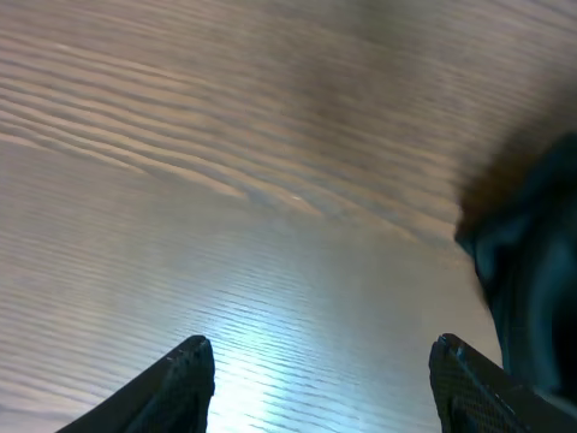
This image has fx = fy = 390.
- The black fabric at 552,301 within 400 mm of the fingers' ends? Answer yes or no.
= yes
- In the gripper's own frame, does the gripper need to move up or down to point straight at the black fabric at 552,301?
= down
